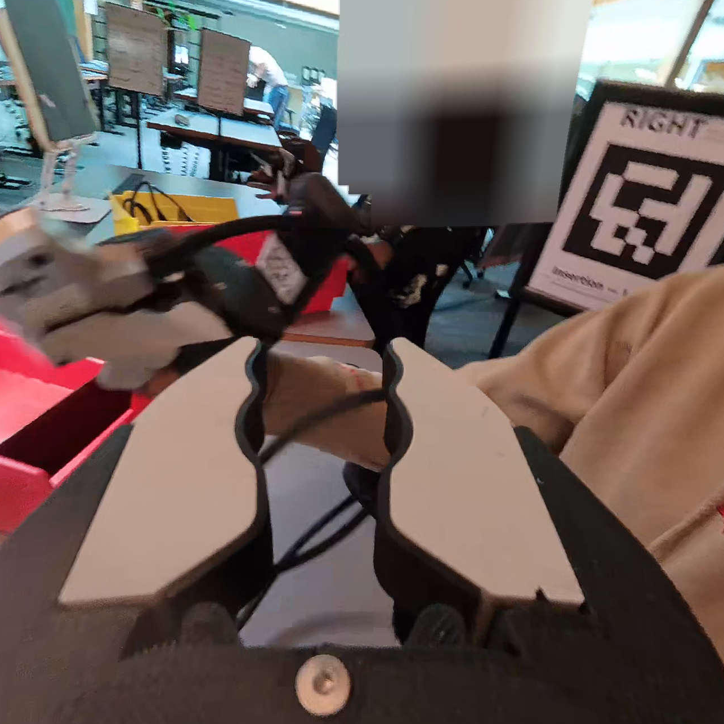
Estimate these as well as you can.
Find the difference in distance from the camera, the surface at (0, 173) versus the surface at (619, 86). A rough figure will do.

It's 289cm farther away.

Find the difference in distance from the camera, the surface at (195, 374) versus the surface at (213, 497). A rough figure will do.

It's 3cm farther away.

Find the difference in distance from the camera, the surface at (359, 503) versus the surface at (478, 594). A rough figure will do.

It's 41cm farther away.

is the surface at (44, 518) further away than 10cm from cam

No.

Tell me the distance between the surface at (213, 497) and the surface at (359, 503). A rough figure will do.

About 42cm apart.

